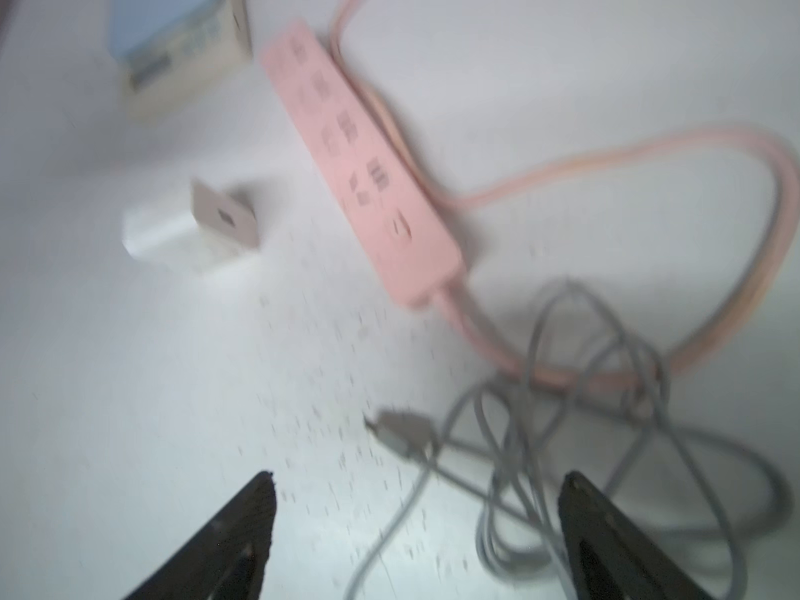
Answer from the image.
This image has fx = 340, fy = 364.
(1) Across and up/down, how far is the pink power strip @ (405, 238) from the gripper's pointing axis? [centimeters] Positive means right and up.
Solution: (-0.7, 3.1)
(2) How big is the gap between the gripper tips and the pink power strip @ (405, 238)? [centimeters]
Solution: 12.2
